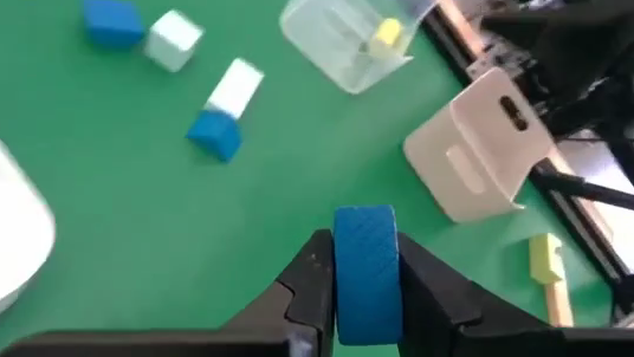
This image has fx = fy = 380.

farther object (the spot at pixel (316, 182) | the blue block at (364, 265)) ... the spot at pixel (316, 182)
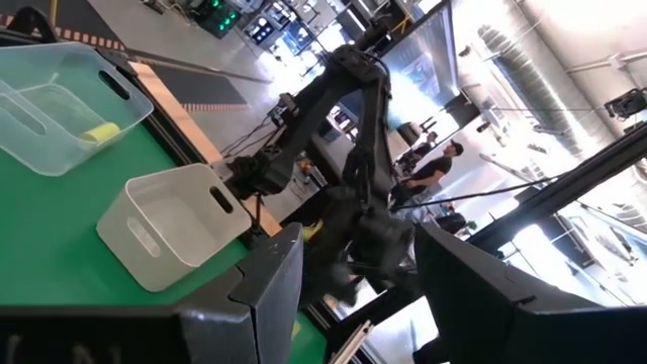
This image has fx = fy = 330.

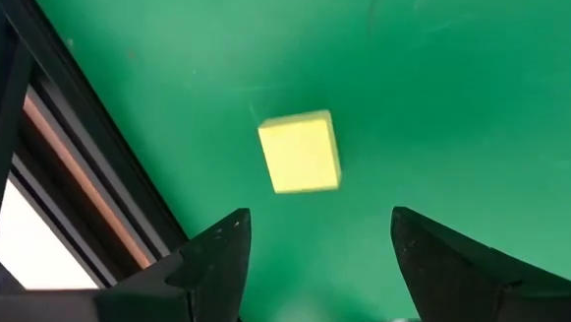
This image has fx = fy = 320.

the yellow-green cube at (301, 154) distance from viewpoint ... 14.4 cm
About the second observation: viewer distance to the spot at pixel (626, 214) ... 330.7 cm
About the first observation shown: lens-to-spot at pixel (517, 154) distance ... 53.3 cm
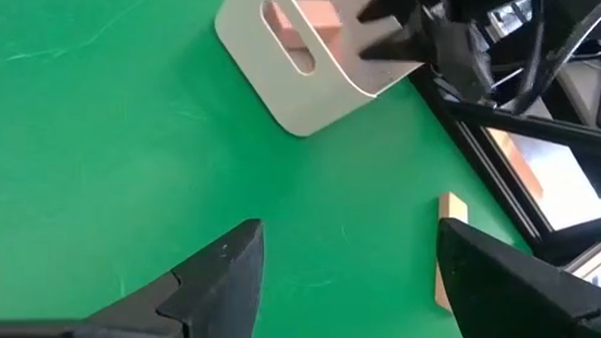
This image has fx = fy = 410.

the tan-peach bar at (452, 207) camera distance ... 41.7 cm
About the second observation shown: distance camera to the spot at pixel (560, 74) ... 358.0 cm
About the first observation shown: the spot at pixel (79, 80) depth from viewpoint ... 28.2 cm
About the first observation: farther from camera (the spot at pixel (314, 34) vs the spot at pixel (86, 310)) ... the spot at pixel (314, 34)
